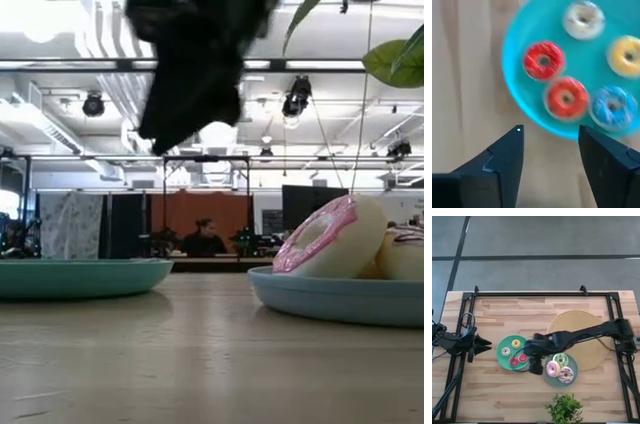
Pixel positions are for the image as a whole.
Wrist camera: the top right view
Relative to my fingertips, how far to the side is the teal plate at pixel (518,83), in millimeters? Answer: Measured left/right from the fingertips, the teal plate at pixel (518,83) sits 34 millimeters left.
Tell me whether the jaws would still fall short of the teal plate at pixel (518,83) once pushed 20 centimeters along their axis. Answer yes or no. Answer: no
